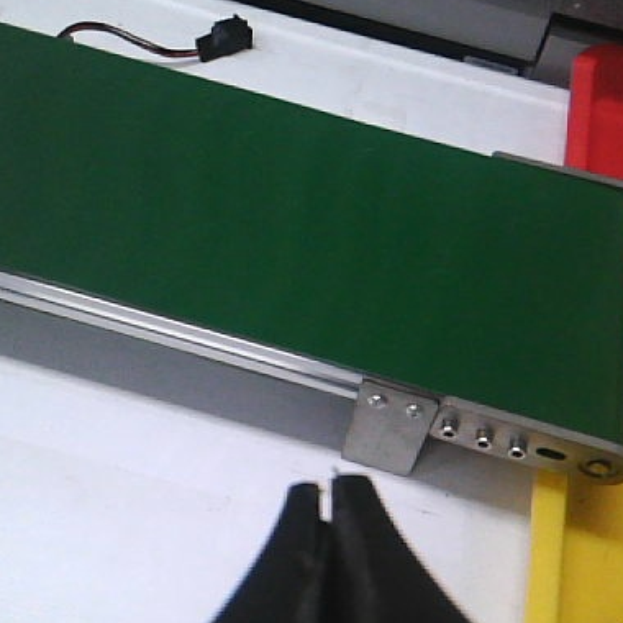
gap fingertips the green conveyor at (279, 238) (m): 0.258
